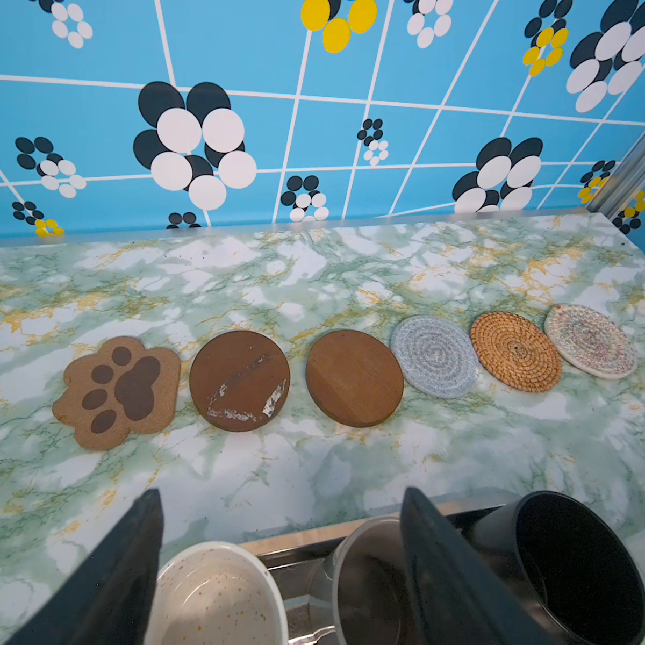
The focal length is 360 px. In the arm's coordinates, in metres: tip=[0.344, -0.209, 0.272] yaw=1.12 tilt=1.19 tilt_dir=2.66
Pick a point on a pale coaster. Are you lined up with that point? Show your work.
Pale coaster: at (431, 345)
Going straight down, the gripper lands at: (250, 596)
Gap right in the image ≈ 0.209 m
Gap up in the image ≈ 0.227 m
Image right, in the arm's axes = (cos(yaw), sin(yaw)) = (cos(1.12), sin(1.12)) = (0.436, 0.900)
Image up, in the arm's axes = (-sin(yaw), cos(yaw)) = (-0.900, 0.436)
Move = gap right * image right + gap up * image up = 0.209 * (0.436, 0.900) + 0.227 * (-0.900, 0.436) = (-0.113, 0.287) m
Goal = tip + move = (0.344, -0.209) + (-0.113, 0.287) = (0.231, 0.078) m
Distance to move = sqrt((-0.113)^2 + 0.287^2) = 0.308 m
Lined up (within 0.02 m)? 0.308 >= 0.02, so no
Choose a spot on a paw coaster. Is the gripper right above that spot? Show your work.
Paw coaster: at (123, 381)
Going straight down, the gripper lands at: (250, 596)
Gap right in the image ≈ -0.143 m
Gap up in the image ≈ 0.171 m
Image right, in the arm's axes = (cos(yaw), sin(yaw)) = (cos(1.12), sin(1.12)) = (0.436, 0.900)
Image up, in the arm's axes = (-sin(yaw), cos(yaw)) = (-0.900, 0.436)
Move = gap right * image right + gap up * image up = -0.143 * (0.436, 0.900) + 0.171 * (-0.900, 0.436) = (-0.216, -0.054) m
Goal = tip + move = (0.344, -0.209) + (-0.216, -0.054) = (0.128, -0.263) m
Distance to move = sqrt((-0.216)^2 + (-0.054)^2) = 0.223 m
Lined up (within 0.02 m)? 0.223 >= 0.02, so no
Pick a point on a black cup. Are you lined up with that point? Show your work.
Black cup: at (549, 547)
Going straight down, the gripper lands at: (250, 596)
Gap right in the image ≈ 0.240 m
Gap up in the image ≈ 0.027 m
Image right, in the arm's axes = (cos(yaw), sin(yaw)) = (cos(1.12), sin(1.12)) = (0.436, 0.900)
Image up, in the arm's axes = (-sin(yaw), cos(yaw)) = (-0.900, 0.436)
Move = gap right * image right + gap up * image up = 0.240 * (0.436, 0.900) + 0.027 * (-0.900, 0.436) = (0.080, 0.228) m
Goal = tip + move = (0.344, -0.209) + (0.080, 0.228) = (0.424, 0.019) m
Distance to move = sqrt(0.080^2 + 0.228^2) = 0.242 m
Lined up (within 0.02 m)? 0.242 >= 0.02, so no
